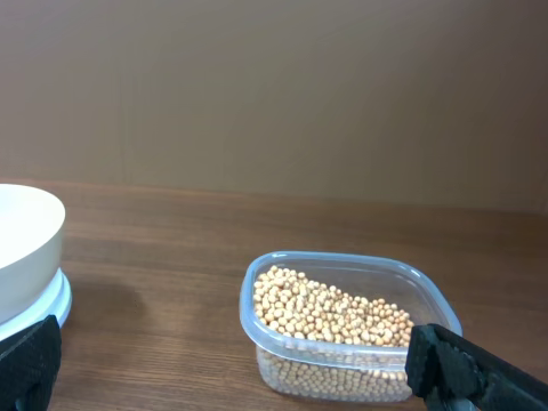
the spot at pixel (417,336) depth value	10.1 cm
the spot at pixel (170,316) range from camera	35.4 cm
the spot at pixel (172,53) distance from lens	53.3 cm
